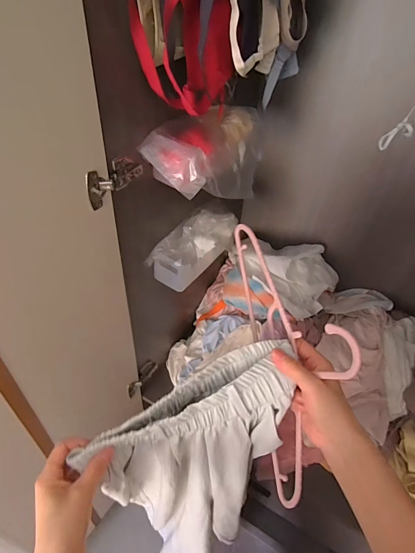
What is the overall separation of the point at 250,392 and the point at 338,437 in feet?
0.34

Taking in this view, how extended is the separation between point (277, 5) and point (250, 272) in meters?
0.64

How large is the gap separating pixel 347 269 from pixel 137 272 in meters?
0.72

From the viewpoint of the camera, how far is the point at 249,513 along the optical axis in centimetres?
119.0

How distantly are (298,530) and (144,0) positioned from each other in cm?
144.2

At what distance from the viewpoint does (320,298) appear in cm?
104.6

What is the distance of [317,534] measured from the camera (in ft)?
3.62

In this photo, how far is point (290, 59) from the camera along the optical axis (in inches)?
27.87

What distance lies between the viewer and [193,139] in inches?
23.12

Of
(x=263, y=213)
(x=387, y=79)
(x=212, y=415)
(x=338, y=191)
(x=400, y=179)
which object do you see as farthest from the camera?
(x=263, y=213)

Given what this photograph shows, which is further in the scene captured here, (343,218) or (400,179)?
(343,218)

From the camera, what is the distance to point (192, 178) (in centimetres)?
55.4

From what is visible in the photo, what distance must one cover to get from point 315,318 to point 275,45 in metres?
0.70

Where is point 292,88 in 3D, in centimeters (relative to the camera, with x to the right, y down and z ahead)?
(22.2, -49.1, 88.5)

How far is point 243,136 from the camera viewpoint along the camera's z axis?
0.67 meters

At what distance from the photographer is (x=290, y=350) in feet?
1.36

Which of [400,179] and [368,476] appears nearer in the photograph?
[368,476]

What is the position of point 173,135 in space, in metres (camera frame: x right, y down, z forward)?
(-0.058, -0.238, 0.574)

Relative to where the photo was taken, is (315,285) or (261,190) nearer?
(315,285)

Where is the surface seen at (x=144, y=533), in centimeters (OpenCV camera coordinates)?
(-21.8, 89.2, 117.5)

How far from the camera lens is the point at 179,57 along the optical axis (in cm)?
51.6

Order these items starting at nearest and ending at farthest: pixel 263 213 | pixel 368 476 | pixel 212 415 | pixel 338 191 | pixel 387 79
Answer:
pixel 368 476 → pixel 212 415 → pixel 387 79 → pixel 338 191 → pixel 263 213

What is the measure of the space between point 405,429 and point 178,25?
981 millimetres
